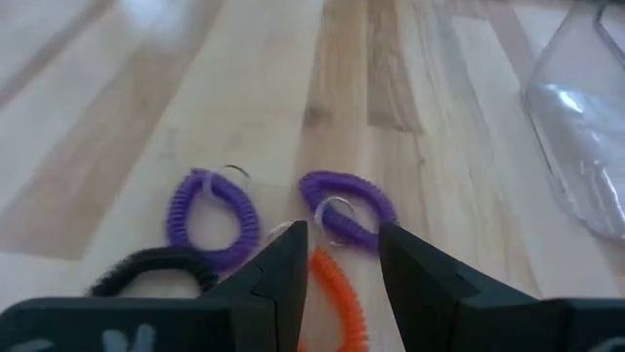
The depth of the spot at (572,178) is 206 mm.
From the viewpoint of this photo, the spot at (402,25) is 304 mm away.
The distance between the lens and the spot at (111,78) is 216 mm.
